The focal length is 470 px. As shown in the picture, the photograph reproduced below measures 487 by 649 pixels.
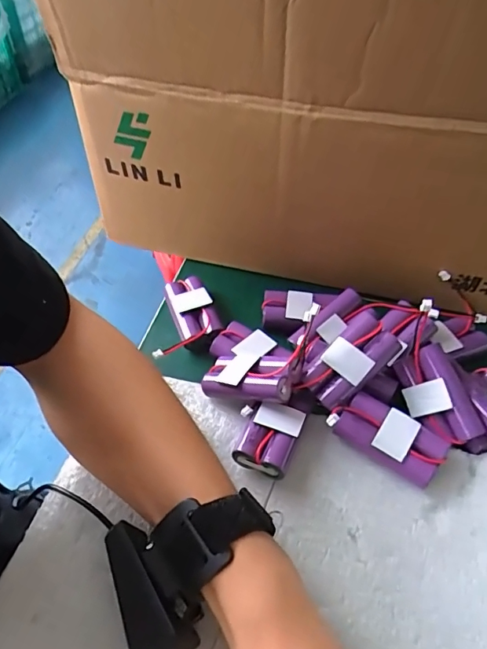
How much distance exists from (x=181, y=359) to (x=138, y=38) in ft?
0.722

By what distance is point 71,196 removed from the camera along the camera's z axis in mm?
1842

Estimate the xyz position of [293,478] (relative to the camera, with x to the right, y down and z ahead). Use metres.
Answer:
(0.032, 0.100, 0.302)

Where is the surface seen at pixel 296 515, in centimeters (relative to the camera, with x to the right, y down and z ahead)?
(3.2, 11.7, 28.6)

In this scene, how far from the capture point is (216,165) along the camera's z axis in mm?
362

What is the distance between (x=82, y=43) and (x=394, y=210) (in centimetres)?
24.5

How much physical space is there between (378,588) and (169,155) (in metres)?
0.323

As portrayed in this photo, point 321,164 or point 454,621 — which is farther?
point 321,164

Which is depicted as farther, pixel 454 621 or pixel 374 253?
pixel 374 253

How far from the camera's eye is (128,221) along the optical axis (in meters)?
0.432

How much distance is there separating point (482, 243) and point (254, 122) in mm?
193

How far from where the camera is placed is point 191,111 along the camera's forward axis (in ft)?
1.090

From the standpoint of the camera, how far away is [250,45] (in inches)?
11.18

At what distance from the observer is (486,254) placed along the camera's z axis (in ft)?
1.232

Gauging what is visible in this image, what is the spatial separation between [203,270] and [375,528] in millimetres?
263

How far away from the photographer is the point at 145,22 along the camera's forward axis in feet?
0.973

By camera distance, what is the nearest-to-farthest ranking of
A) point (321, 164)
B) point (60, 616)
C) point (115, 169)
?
point (60, 616)
point (321, 164)
point (115, 169)

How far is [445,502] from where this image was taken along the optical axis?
293 mm

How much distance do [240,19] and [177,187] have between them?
137 mm

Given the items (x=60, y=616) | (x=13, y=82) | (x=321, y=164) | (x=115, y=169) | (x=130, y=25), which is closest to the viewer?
(x=60, y=616)

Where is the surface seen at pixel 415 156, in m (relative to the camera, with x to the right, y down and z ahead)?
(0.109, -0.106, 0.313)

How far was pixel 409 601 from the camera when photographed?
25.8 centimetres

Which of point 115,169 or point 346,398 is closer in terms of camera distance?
point 346,398
